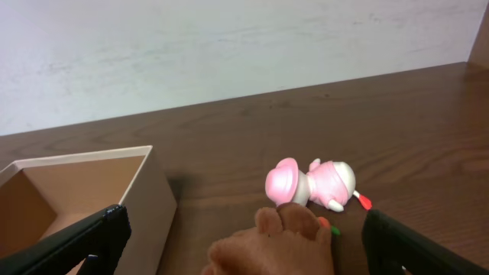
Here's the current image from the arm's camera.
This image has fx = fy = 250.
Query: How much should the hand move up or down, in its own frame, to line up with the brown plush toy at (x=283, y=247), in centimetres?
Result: It's 8.0 centimetres down.
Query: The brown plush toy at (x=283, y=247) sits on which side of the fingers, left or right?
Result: From what I can see, right.
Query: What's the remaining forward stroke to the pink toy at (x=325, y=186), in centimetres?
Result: The pink toy at (x=325, y=186) is 16.7 centimetres ahead.
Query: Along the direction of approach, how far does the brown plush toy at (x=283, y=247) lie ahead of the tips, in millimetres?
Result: 61 millimetres forward.
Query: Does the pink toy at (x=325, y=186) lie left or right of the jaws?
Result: Going by the photo, right.
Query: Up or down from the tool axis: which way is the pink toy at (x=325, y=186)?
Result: It's down in the gripper's frame.
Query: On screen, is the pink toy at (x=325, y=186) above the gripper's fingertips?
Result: Yes.
